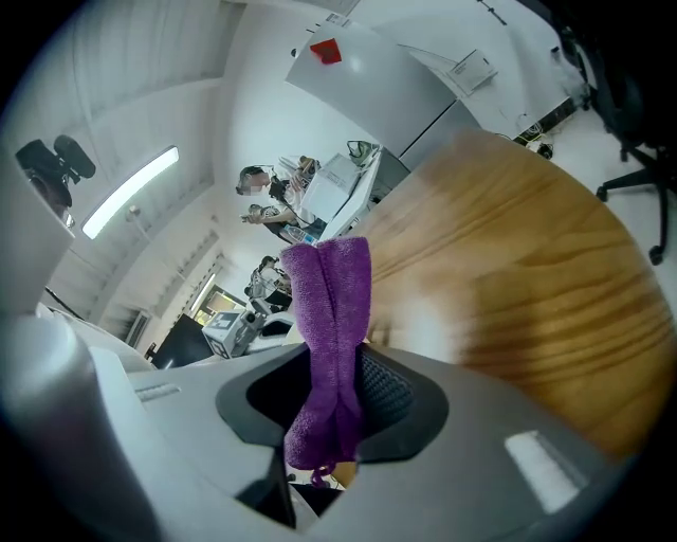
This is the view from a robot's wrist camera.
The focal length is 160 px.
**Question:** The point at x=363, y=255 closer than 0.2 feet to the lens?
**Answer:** no

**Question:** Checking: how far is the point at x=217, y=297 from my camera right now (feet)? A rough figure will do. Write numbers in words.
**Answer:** fourteen feet

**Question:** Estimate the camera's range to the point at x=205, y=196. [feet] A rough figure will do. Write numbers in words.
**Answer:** nine feet

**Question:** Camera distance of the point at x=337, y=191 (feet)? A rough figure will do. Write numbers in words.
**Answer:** three feet

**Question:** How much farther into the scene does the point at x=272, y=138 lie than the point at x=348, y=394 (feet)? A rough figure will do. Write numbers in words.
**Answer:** five feet

